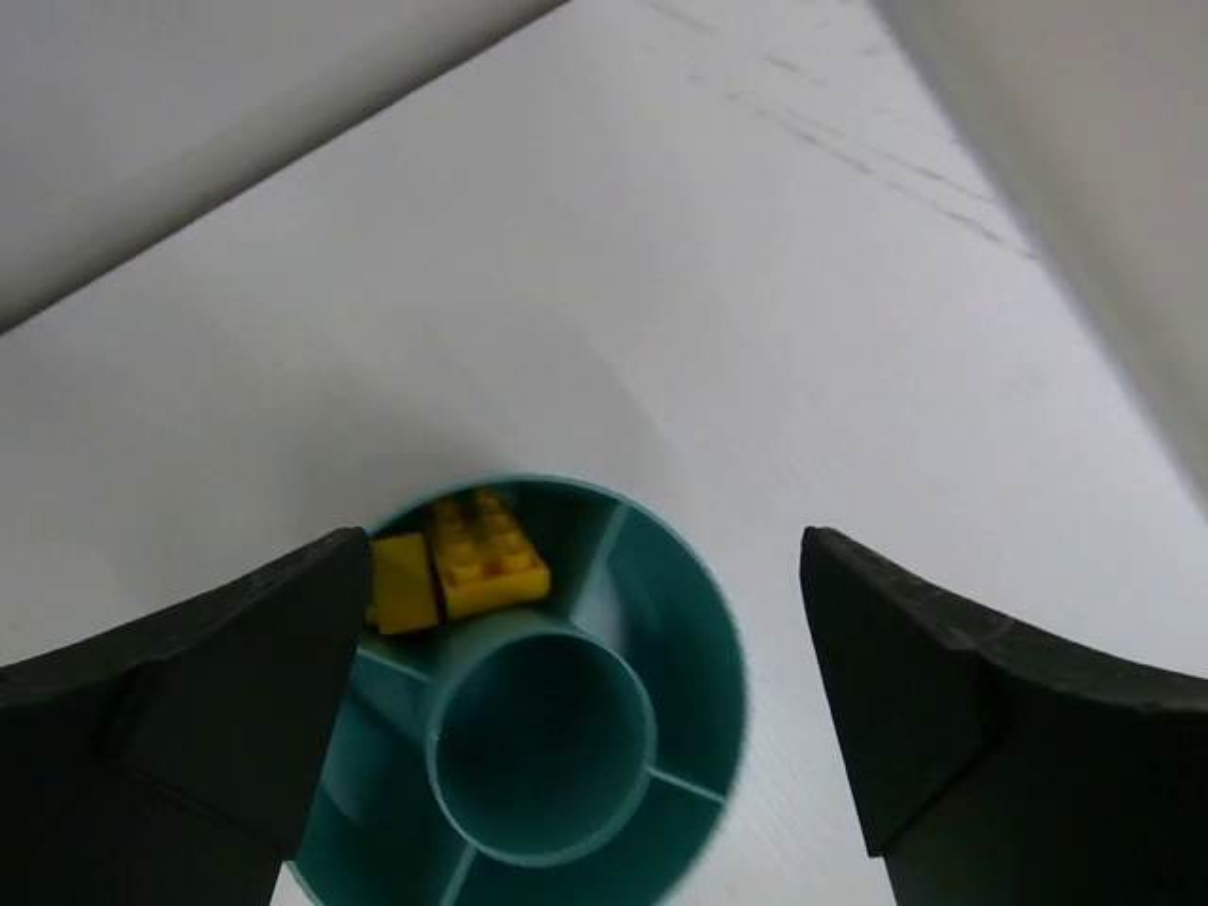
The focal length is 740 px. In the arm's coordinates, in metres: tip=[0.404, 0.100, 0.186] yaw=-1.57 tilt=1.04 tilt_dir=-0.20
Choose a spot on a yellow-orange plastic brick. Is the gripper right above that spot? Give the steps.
Yellow-orange plastic brick: at (487, 565)
Where the gripper would land: (497, 547)
Offset right in the image ≈ -0.004 m
Offset up in the image ≈ -0.006 m
Image right, in the arm's axes = (cos(yaw), sin(yaw)) = (cos(-1.57), sin(-1.57)) = (0.001, -1.000)
Image up, in the arm's axes = (-sin(yaw), cos(yaw)) = (1.000, 0.001)
Move = offset right × image right + offset up × image up = -0.004 × (0.001, -1.000) + (-0.006) × (1.000, 0.001) = (-0.006, 0.004) m
Goal = tip + move = (0.404, 0.100) + (-0.006, 0.004) = (0.398, 0.104) m
Length of the move = √((-0.006)² + 0.004²) = 0.007 m
Lined up (within 0.02 m)? 0.007 < 0.02, so yes
